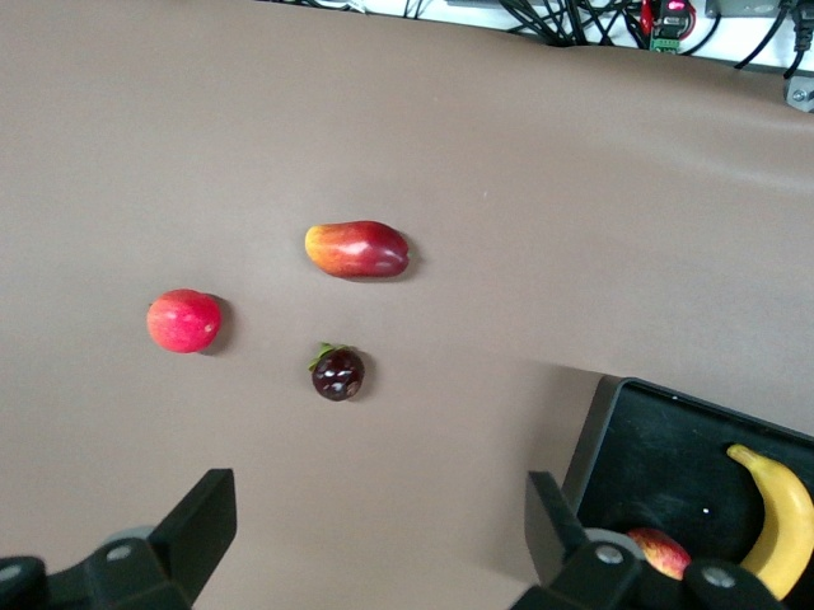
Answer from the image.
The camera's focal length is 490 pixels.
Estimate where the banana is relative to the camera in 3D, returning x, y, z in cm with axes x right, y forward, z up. (36.7, 48.8, -24.7)
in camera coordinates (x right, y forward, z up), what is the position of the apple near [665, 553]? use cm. (25.1, 48.1, -23.9)
